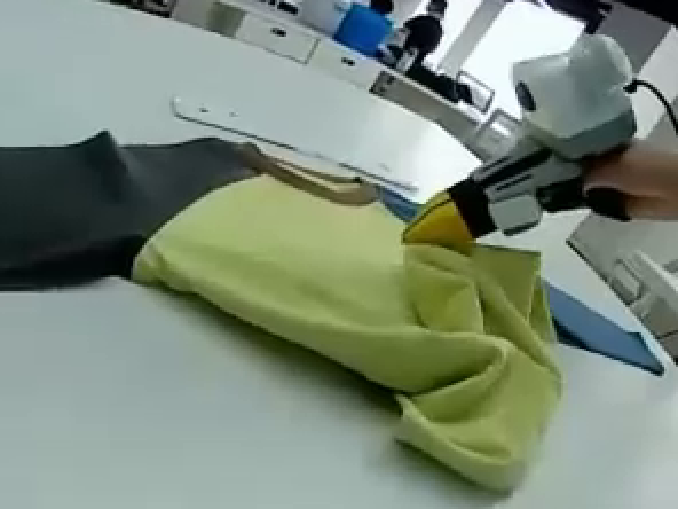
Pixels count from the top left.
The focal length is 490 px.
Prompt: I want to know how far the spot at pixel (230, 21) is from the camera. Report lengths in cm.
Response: 222 centimetres

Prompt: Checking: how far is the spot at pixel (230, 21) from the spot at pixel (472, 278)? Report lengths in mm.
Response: 2377 millimetres

